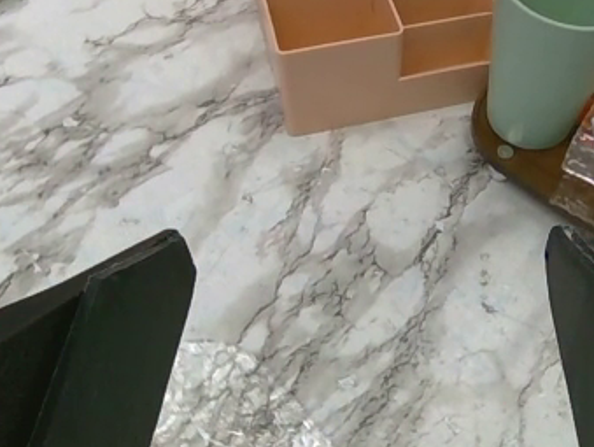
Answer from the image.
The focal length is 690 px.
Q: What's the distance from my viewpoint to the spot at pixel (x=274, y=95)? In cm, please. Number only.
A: 52.7
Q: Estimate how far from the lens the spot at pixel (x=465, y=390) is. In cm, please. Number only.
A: 40.3
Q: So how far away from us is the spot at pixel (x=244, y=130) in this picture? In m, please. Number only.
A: 0.512
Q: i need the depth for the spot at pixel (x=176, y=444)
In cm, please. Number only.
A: 40.4
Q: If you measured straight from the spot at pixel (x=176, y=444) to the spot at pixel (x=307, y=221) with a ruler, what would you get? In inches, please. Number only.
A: 6.2
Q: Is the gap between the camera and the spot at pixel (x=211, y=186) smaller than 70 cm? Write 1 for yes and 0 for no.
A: 1
